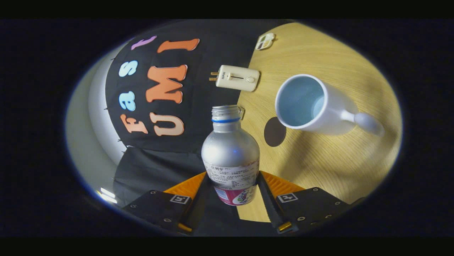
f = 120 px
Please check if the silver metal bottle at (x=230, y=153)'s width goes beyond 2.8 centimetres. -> yep
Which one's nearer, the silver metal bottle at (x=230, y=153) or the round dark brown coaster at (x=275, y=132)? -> the silver metal bottle
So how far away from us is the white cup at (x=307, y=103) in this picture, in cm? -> 15.3 centimetres
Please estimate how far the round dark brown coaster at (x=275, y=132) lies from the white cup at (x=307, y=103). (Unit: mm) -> 162 millimetres
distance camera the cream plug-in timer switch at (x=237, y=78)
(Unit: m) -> 0.396 metres
